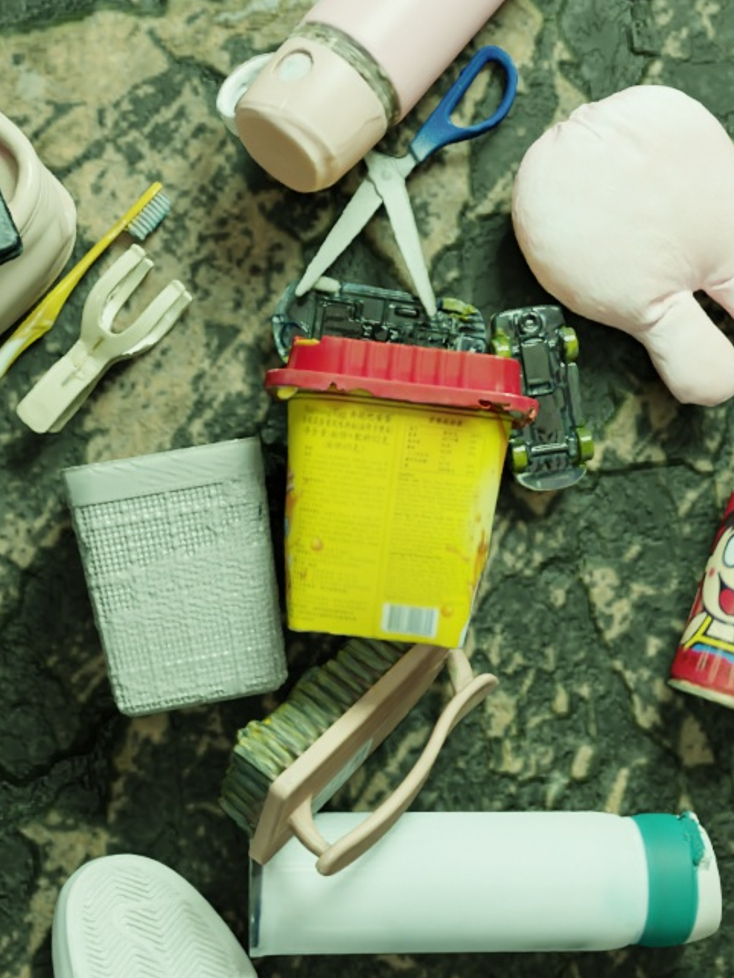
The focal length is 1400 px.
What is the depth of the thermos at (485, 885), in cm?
66.7
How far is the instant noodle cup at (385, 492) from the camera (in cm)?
61.9
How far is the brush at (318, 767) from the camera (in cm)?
64.6
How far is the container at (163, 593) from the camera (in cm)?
65.1
